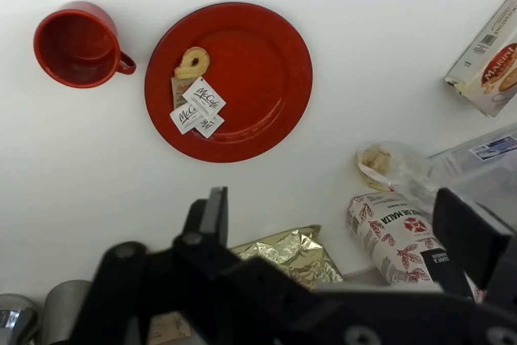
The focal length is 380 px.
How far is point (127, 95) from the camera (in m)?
0.55
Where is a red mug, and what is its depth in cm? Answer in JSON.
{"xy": [79, 48], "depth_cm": 48.3}
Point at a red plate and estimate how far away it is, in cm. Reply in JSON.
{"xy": [263, 79], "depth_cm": 57.3}
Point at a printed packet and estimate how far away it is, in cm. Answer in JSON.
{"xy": [391, 222], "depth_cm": 66.0}
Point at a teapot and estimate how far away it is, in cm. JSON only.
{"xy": [2, 314], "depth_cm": 67.3}
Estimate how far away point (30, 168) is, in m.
0.57
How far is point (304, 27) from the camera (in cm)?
54.9
